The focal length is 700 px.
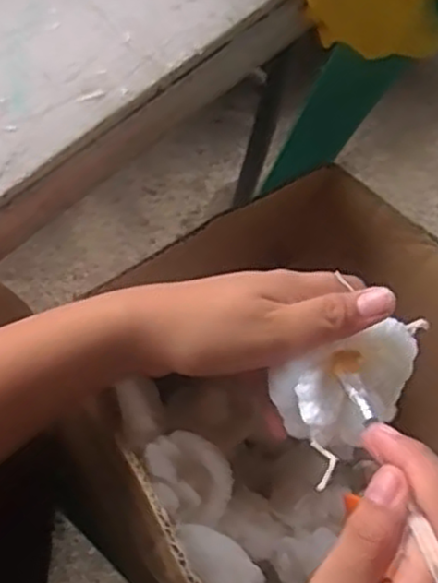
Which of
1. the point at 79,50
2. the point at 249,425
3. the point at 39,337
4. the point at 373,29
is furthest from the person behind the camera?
the point at 249,425

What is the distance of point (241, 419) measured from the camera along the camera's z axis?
544 mm

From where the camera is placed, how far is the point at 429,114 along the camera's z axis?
4.283 feet

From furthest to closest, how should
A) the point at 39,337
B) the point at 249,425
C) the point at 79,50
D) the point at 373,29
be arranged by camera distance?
1. the point at 249,425
2. the point at 373,29
3. the point at 79,50
4. the point at 39,337

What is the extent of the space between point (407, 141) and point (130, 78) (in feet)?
3.285

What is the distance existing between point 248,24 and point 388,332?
0.603 feet

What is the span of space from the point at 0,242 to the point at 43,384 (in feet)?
0.260

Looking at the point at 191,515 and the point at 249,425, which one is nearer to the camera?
the point at 191,515

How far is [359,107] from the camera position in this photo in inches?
22.42

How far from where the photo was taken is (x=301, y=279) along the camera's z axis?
1.152 ft

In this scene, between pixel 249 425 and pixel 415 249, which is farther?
pixel 249 425

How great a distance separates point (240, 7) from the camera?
0.394 metres

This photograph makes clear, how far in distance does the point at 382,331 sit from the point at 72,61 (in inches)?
8.09

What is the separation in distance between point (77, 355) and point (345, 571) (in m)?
0.146

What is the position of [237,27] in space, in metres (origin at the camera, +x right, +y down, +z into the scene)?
(0.008, -0.140, 0.391)

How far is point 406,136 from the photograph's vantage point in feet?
4.231

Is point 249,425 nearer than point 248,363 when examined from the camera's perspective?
No

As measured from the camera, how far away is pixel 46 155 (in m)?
0.343

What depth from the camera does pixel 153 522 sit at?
0.326 m

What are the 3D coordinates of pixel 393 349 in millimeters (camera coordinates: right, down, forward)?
(81, 28, 344)

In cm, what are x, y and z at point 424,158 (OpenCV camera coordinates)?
(34.9, -22.6, 129.2)

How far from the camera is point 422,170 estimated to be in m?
1.290
